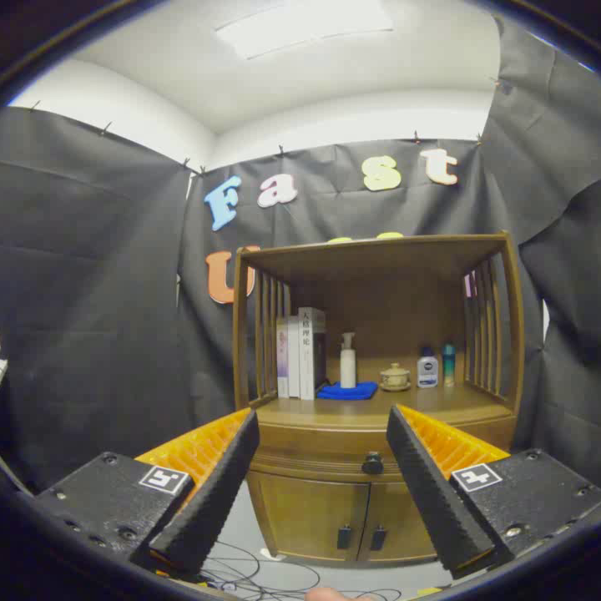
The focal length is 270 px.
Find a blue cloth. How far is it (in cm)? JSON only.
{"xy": [360, 393], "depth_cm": 64.8}
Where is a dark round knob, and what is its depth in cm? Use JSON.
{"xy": [371, 466], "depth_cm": 38.3}
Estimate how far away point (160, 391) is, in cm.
100.6
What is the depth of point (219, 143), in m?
1.895
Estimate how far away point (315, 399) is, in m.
0.648
